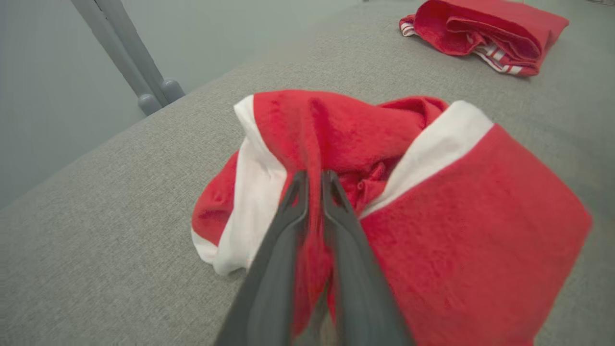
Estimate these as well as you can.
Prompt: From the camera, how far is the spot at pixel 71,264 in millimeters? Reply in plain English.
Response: The spot at pixel 71,264 has a depth from the camera of 139 mm.

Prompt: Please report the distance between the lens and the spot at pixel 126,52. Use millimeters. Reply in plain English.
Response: The range from the camera to the spot at pixel 126,52 is 432 mm.

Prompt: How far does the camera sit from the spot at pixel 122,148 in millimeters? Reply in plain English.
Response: The spot at pixel 122,148 lies at roughly 213 mm from the camera.

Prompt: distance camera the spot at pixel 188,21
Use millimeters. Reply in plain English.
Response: In this image, the depth of the spot at pixel 188,21 is roughly 502 mm.

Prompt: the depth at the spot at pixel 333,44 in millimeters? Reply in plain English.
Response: The distance from the camera to the spot at pixel 333,44 is 319 mm.

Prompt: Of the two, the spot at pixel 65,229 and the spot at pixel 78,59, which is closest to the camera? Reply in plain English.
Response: Of the spot at pixel 65,229 and the spot at pixel 78,59, the lower depth value goes to the spot at pixel 65,229.

